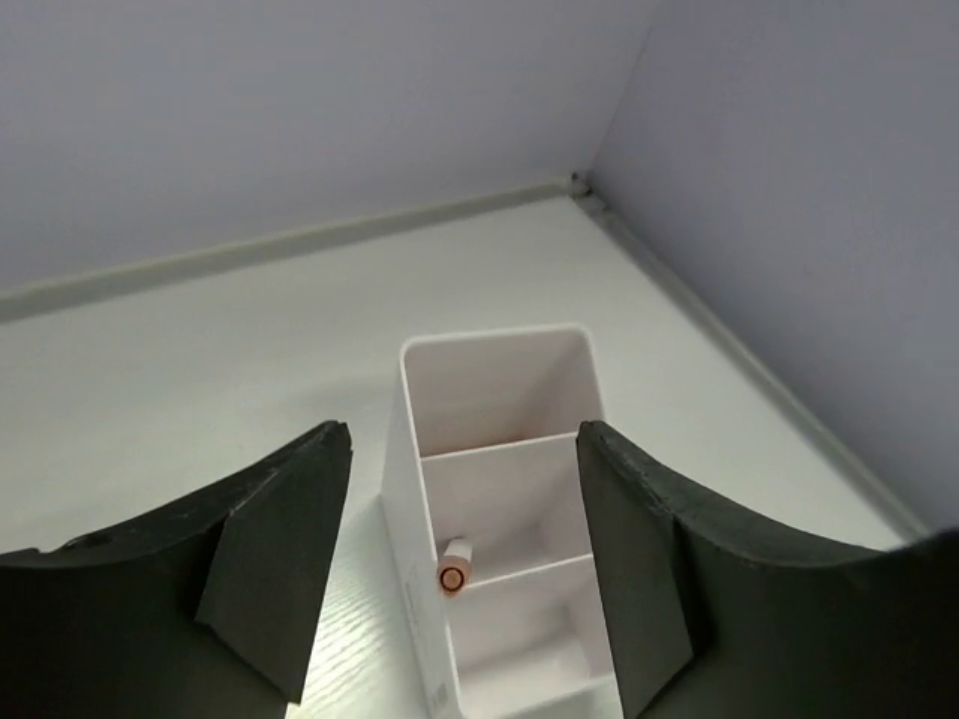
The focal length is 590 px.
Question: Sideways move to line up with the pen at column 454, row 571, please. (in millimeters) Count right as positive.
Answer: -6

